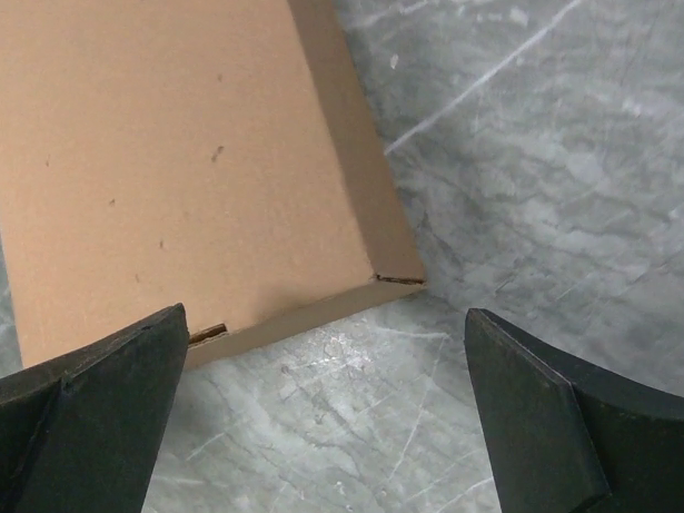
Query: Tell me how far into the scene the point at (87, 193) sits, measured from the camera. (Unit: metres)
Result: 0.210 m.
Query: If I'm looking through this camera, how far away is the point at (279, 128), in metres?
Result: 0.169 m.
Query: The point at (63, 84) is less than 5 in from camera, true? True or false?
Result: False.
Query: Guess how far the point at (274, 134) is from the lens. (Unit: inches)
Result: 6.7 in.
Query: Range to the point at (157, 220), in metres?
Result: 0.192 m.
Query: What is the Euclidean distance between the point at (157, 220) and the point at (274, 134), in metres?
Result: 0.061 m.
